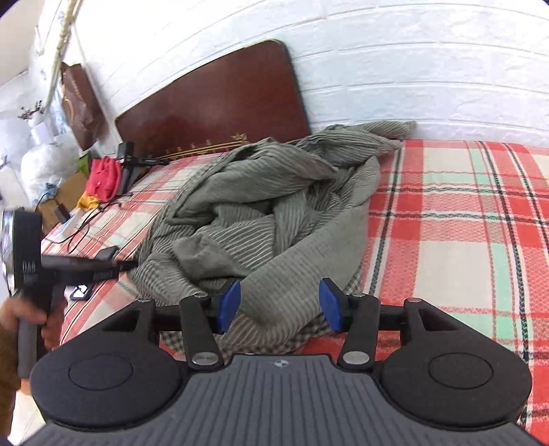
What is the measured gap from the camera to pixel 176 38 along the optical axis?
0.481 m

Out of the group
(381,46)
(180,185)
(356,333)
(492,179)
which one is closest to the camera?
(356,333)

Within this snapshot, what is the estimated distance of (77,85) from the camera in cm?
64.9

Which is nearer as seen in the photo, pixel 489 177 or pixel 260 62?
pixel 489 177

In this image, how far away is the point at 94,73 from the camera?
0.688m

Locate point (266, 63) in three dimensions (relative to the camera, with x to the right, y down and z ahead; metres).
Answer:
(-0.023, -0.302, 0.435)

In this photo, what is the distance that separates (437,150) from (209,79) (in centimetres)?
48.8

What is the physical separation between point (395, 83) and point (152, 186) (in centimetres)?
58.8

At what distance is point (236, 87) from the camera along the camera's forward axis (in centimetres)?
49.6

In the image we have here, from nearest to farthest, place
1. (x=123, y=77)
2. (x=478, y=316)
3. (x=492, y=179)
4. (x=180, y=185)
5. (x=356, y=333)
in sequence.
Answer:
1. (x=356, y=333)
2. (x=478, y=316)
3. (x=492, y=179)
4. (x=180, y=185)
5. (x=123, y=77)

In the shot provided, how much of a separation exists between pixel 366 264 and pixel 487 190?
18.7 centimetres

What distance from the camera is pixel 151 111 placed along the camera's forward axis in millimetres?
662

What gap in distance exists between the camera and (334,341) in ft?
0.501

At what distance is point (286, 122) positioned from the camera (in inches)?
19.79

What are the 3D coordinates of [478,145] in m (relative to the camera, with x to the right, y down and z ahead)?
(0.314, -0.116, 0.301)

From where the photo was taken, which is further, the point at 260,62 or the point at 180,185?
the point at 180,185

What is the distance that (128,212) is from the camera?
518 millimetres

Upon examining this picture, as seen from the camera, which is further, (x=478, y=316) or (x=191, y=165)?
(x=191, y=165)

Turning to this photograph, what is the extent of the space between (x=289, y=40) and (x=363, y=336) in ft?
1.606

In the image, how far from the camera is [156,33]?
19.21 inches

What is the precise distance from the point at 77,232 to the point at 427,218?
788mm

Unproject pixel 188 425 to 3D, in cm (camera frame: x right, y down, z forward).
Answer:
(-1.6, 3.6, 3.3)

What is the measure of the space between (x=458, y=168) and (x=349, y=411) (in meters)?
0.348
